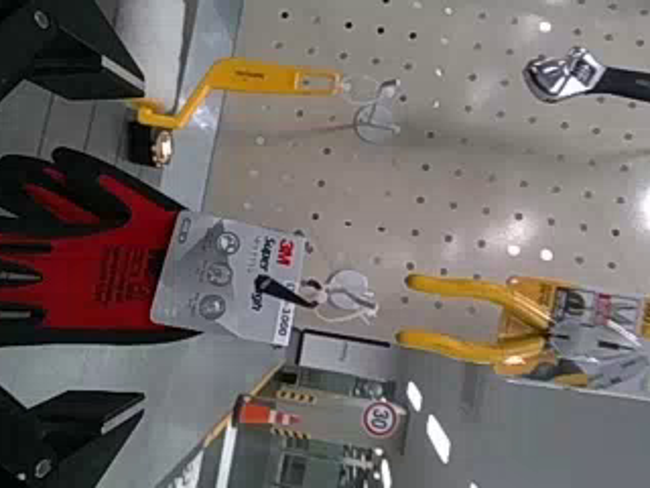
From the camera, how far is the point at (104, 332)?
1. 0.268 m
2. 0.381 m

1

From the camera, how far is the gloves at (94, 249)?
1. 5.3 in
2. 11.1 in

2

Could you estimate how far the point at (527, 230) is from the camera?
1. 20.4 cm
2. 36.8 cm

2

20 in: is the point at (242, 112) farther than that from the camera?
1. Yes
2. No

2

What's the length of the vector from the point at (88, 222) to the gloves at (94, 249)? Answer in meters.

0.022 m

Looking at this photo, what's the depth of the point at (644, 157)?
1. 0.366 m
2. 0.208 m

1

